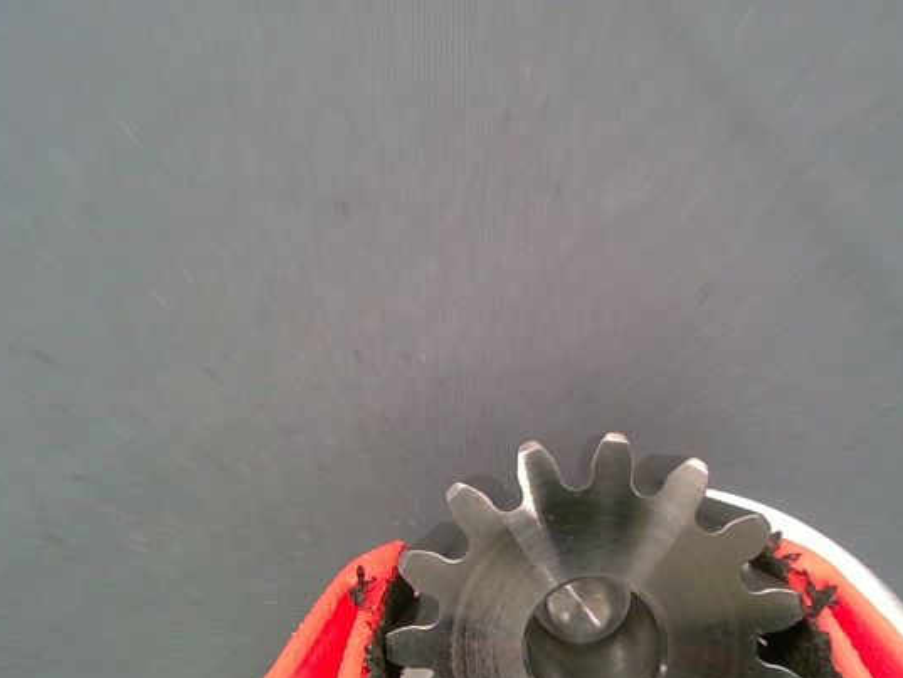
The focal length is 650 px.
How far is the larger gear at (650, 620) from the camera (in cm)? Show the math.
Actual span: about 4.2 cm
Endpoints: (431, 620), (797, 620)
Span in the image = 797 - 431 = 366 px
Depth = focal length * actual span / span in the image = 650 * 4.2 / 366 = 7.5 cm
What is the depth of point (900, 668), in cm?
6.4
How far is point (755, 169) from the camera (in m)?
0.138
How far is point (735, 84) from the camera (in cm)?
13.9
